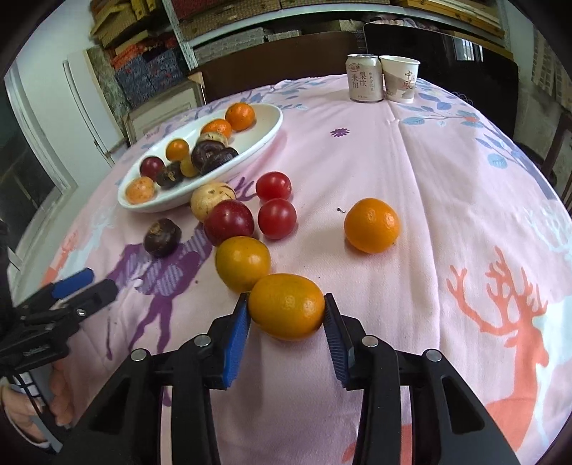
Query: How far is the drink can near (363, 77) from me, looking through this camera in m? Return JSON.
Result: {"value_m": 0.275}
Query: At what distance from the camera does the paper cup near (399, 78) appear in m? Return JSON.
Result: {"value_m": 0.253}
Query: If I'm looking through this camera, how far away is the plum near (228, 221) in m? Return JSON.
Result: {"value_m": 0.150}
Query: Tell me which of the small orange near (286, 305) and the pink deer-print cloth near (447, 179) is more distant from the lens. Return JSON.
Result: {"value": "pink deer-print cloth"}
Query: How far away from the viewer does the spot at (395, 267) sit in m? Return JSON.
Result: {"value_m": 0.134}
